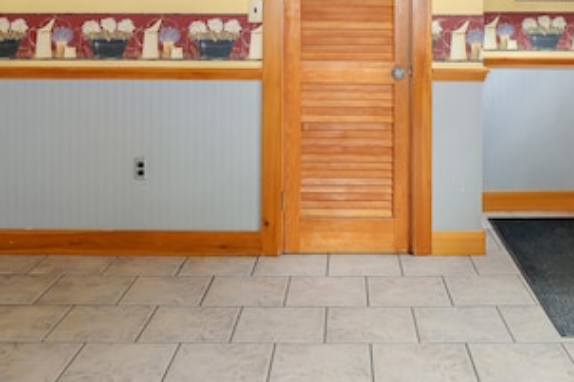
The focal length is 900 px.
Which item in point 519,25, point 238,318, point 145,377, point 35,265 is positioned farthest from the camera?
point 519,25

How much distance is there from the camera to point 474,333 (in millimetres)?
3527

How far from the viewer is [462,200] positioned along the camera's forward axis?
15.2ft

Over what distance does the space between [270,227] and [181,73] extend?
0.91 m

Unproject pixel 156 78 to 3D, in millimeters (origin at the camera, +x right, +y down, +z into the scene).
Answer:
(-665, -574, 4547)

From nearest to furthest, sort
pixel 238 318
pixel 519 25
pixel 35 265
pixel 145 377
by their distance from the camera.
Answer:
pixel 145 377 → pixel 238 318 → pixel 35 265 → pixel 519 25

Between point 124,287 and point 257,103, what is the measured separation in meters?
1.15

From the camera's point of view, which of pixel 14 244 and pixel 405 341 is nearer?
pixel 405 341

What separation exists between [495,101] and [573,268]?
147 cm

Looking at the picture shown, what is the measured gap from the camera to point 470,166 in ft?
15.1

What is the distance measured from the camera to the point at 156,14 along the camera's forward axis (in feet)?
14.8

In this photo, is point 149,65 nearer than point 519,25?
Yes

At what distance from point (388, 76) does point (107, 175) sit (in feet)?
5.04

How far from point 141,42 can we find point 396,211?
157cm

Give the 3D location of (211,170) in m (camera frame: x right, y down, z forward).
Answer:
(-0.39, -0.11, 4.63)

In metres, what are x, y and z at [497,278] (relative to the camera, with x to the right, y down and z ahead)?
(0.98, 0.40, 4.24)

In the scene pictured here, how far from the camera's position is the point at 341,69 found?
4.56 meters

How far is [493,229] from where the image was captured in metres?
5.15

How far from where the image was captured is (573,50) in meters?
5.43

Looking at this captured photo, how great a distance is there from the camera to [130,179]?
183 inches

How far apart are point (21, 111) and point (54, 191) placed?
0.44 m

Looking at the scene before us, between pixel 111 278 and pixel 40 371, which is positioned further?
pixel 111 278

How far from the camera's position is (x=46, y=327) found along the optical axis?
358cm
